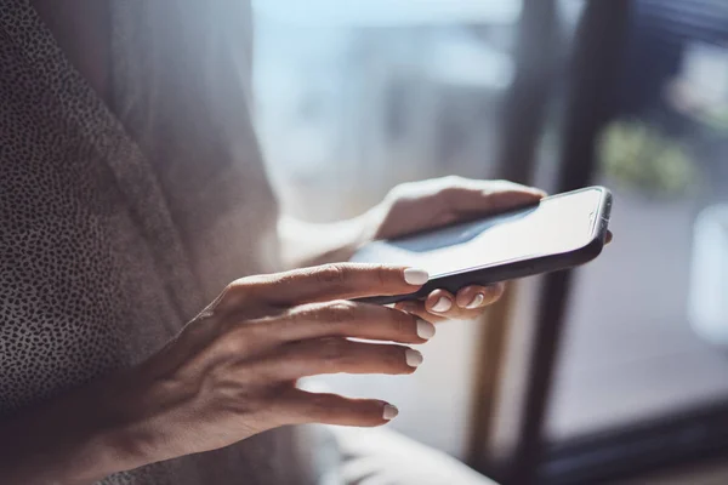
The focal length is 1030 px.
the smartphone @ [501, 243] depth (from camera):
478 mm.
